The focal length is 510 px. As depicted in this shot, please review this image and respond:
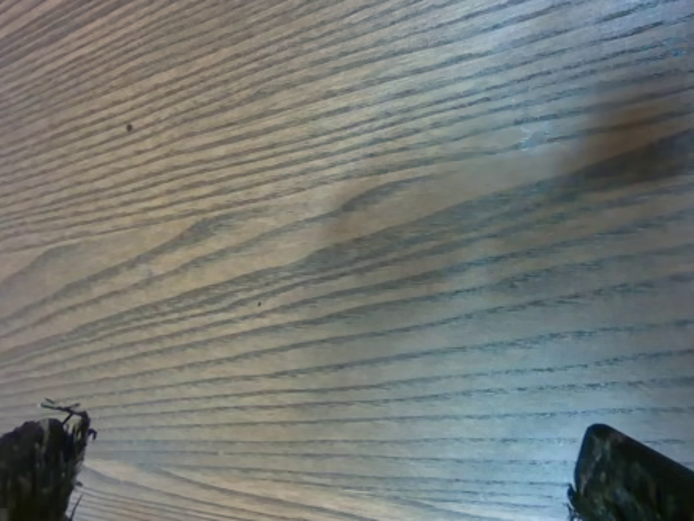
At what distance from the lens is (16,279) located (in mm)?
260

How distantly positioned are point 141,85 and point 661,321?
19.1 cm

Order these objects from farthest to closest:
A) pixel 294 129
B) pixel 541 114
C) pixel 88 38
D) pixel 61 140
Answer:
pixel 61 140 > pixel 88 38 > pixel 294 129 > pixel 541 114

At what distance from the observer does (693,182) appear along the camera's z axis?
0.421ft

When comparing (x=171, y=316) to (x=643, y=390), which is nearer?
(x=643, y=390)

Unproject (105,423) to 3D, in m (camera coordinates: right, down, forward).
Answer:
(-0.128, 0.086, 0.264)

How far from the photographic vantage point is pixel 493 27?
13.6 centimetres

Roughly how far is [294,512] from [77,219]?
0.164 metres

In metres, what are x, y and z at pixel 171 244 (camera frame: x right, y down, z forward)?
(-0.073, -0.006, 0.207)

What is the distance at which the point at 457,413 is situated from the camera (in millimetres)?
175

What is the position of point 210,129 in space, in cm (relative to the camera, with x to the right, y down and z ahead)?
(-5.0, -4.8, 18.3)

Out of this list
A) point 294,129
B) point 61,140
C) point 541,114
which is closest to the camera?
point 541,114

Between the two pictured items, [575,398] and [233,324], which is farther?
[233,324]

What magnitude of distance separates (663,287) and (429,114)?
8.0cm

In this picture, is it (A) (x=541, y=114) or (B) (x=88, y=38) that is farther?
(B) (x=88, y=38)

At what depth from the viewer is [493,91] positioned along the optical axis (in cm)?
14.1

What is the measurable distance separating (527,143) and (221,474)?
19.7cm

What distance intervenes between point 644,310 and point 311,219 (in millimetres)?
105

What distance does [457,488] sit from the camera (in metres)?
0.184

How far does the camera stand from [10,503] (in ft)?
0.240

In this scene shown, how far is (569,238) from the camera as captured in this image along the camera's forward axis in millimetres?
144

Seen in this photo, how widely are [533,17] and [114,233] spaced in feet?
0.593

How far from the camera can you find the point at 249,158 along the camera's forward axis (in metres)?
0.180
